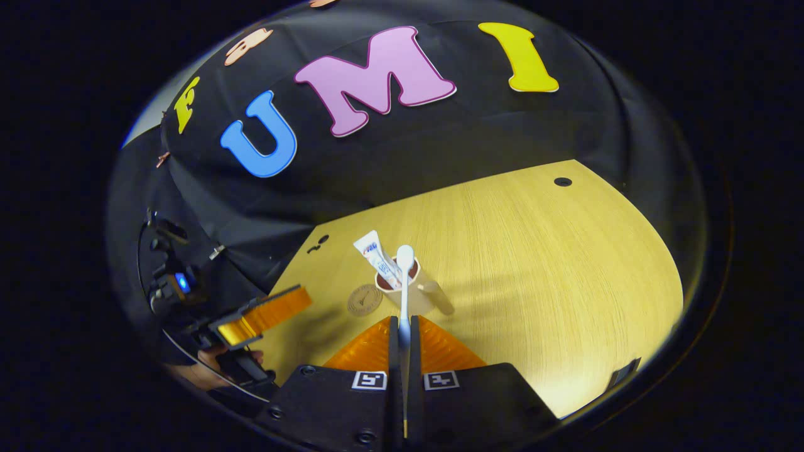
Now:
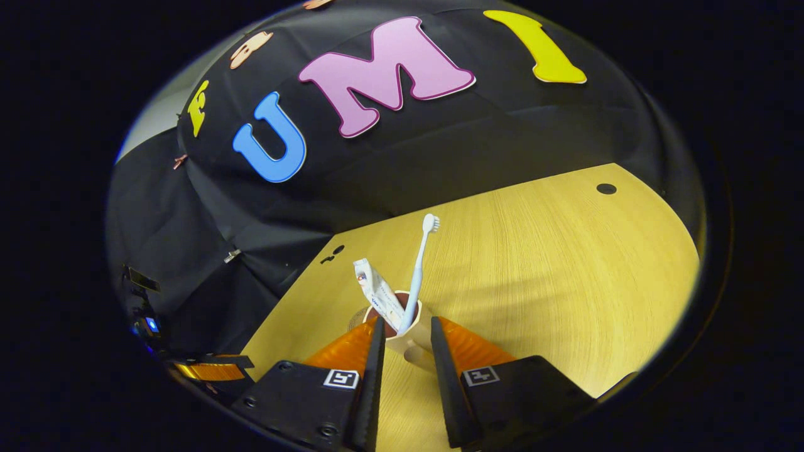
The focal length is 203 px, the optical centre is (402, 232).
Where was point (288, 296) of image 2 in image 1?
[277, 288]
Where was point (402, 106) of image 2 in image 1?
[390, 111]
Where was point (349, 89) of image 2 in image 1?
[343, 93]
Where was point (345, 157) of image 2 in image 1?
[332, 154]
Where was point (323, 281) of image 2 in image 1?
[311, 271]
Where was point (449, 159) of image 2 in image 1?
[427, 157]
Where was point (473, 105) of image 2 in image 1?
[451, 111]
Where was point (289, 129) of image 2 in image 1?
[281, 127]
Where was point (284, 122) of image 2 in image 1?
[276, 120]
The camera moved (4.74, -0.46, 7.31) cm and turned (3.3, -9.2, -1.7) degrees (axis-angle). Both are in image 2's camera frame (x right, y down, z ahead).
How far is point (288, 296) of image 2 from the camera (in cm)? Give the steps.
Match in image 1: (277, 288)
Lens distortion: too large to triangulate
Depth ≈ 58.0 cm
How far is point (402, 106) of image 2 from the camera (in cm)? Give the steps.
Match in image 1: (390, 111)
Lens distortion: too large to triangulate
Depth ≈ 36.7 cm
